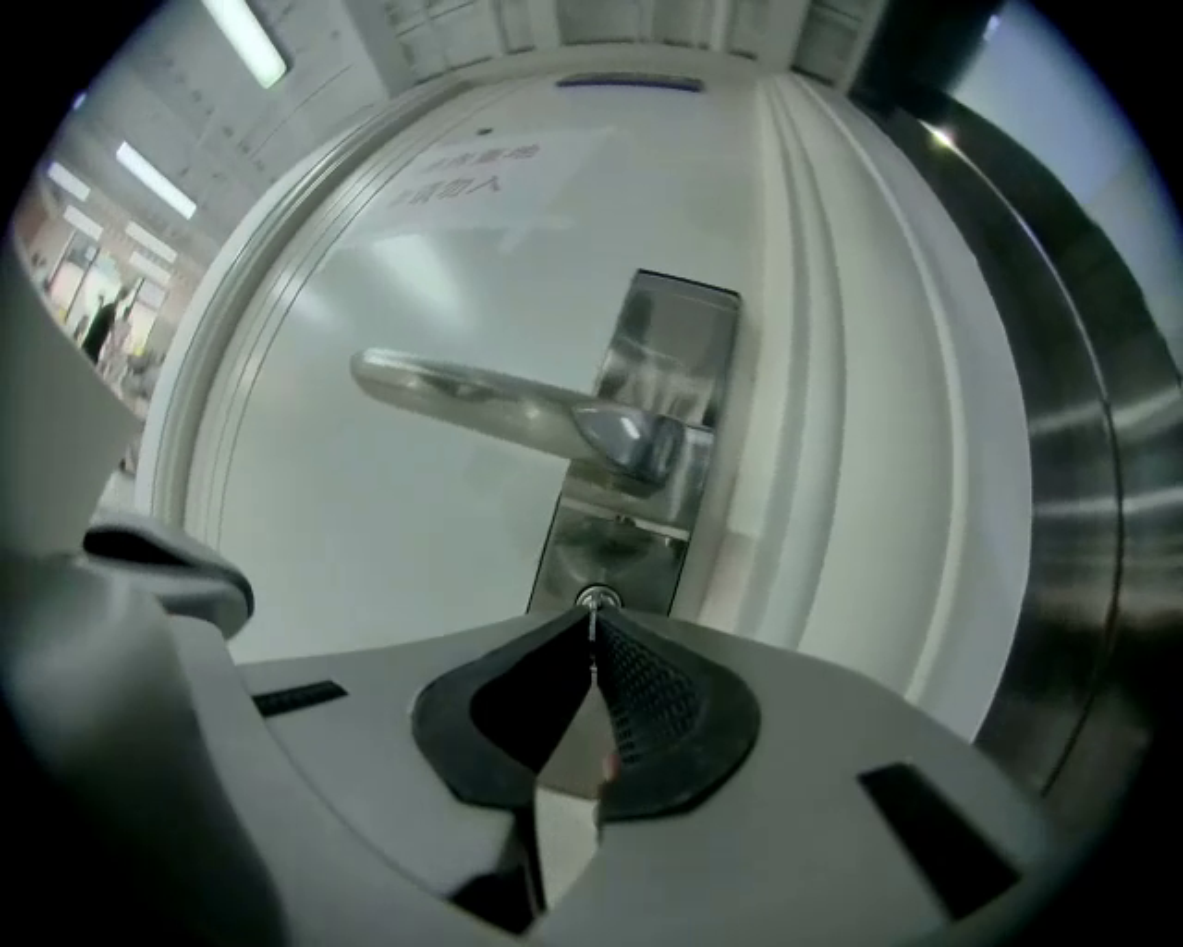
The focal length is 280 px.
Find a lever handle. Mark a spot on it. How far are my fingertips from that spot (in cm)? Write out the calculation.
Where the fingertips would meet: pixel (578, 605), depth ≈ 10.7 cm
Lever handle: pixel (634, 442), depth ≈ 8.1 cm
Ahead = object depth − fingertip depth = 8.1 − 10.7 = -2.6 cm
Right of the fingertips ≈ 1.8 cm
Down from the fingertips ≈ -6.2 cm
Total distance = √(ahead² + right² + down²) = √((-2.6)² + 1.8² + (-6.2)²) = 7.0 cm
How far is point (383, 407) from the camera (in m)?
0.16
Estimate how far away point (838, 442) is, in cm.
10.1
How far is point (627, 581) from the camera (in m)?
0.13
